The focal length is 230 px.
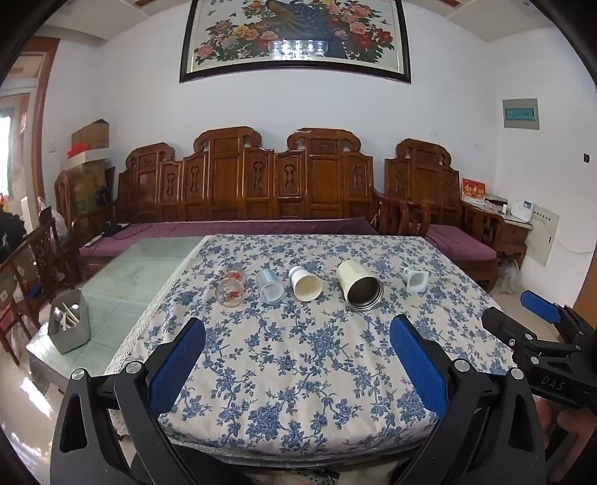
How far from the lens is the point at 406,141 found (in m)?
1.452

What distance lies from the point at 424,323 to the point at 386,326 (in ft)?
0.327

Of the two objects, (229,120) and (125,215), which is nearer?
(229,120)

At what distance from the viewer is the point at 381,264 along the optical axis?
732 mm

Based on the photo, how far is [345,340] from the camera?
43.2 centimetres

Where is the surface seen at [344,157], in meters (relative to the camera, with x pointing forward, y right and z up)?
(1.508, 0.326, 0.682)

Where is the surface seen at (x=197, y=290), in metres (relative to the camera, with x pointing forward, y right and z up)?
(0.579, -0.275, -0.100)

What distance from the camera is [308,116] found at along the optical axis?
1.448 m

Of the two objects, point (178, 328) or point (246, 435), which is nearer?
point (246, 435)

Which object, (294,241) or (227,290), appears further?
(294,241)

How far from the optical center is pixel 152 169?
1504 mm

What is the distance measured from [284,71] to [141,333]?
1.791 meters

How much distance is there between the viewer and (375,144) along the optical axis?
1.511m

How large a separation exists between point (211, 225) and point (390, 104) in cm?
161.2

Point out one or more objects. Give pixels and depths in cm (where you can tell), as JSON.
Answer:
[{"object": "small white square cup", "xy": [415, 279], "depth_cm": 57.3}, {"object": "blue-flowered tablecloth", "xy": [298, 354], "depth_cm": 39.8}, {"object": "cream paper cup", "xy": [305, 283], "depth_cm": 54.1}, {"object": "bare glass tabletop", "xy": [123, 294]}, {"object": "clear plastic cup", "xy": [270, 286]}]

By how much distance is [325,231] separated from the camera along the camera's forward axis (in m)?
1.341

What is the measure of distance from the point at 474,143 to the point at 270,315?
2189mm

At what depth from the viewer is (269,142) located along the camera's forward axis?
1519mm
